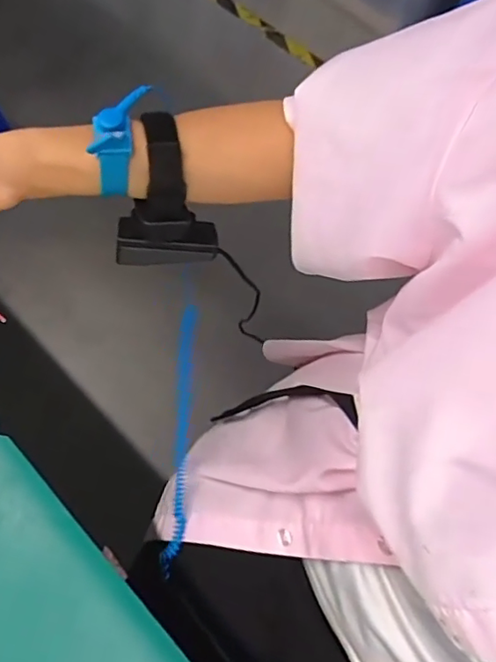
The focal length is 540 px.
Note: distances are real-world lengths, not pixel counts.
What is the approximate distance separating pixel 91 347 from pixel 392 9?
1181 mm

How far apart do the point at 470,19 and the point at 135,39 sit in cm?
137.9

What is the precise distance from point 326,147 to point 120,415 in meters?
0.828

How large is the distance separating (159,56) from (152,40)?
63mm

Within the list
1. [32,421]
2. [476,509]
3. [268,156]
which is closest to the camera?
[476,509]

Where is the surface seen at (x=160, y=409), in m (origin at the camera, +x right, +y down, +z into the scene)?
(-0.178, 0.146, 1.040)

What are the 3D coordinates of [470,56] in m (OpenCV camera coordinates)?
(0.086, -0.110, 0.222)

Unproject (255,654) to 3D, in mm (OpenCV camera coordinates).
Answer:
(-1, 236, 429)

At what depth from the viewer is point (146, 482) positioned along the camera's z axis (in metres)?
1.073

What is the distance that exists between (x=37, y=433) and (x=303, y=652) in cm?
73.3

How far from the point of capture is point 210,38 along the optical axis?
1.402 metres

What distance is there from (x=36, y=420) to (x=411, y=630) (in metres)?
0.822

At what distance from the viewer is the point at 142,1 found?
1382 millimetres

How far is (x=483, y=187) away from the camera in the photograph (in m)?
0.221

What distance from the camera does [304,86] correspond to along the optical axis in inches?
11.84

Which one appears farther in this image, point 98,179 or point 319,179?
point 98,179

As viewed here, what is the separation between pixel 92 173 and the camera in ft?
1.098

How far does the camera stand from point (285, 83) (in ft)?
4.584

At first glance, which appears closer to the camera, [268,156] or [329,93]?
[329,93]

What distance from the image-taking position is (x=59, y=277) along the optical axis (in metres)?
1.097

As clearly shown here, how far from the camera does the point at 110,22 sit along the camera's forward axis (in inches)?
53.55

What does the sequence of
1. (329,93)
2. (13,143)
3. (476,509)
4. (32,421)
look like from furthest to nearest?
(32,421), (13,143), (329,93), (476,509)

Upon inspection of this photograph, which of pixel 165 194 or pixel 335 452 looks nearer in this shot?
pixel 165 194
